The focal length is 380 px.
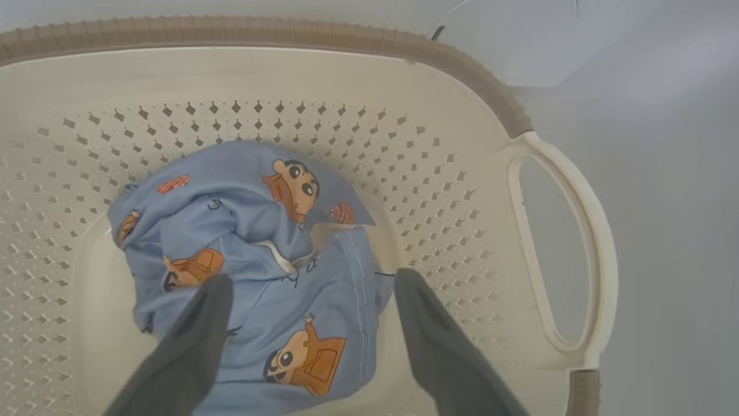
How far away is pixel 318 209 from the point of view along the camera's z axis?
23.8 centimetres

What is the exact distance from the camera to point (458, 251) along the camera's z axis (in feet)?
0.785

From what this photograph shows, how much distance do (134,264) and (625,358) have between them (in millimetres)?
395

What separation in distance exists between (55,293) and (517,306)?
0.266 meters

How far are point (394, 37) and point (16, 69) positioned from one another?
0.168 meters

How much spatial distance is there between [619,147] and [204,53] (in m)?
0.394

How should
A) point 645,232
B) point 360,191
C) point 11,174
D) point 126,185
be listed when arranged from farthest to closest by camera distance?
1. point 645,232
2. point 360,191
3. point 126,185
4. point 11,174

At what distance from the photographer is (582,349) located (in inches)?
6.36

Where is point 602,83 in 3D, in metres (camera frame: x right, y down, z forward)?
(0.237, -0.126, 0.420)

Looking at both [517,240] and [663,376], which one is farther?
[663,376]

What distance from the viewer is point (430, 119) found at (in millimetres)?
224

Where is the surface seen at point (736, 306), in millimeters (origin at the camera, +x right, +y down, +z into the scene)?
(352, 94, 379)

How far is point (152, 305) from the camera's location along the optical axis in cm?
20.2

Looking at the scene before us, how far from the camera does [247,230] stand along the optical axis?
0.204m

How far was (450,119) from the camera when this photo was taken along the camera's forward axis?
217 millimetres

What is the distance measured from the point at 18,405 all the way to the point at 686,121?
61.5cm

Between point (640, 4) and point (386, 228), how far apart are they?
0.234m

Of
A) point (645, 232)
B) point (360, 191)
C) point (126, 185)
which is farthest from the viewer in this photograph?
point (645, 232)

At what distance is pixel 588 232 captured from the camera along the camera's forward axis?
16.7cm

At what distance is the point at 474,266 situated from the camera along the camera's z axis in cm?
22.7

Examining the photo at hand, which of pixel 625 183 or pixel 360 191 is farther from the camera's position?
pixel 625 183

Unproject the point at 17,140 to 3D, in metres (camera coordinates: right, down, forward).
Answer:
(-0.171, -0.034, 0.164)

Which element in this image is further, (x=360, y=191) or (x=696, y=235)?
(x=696, y=235)
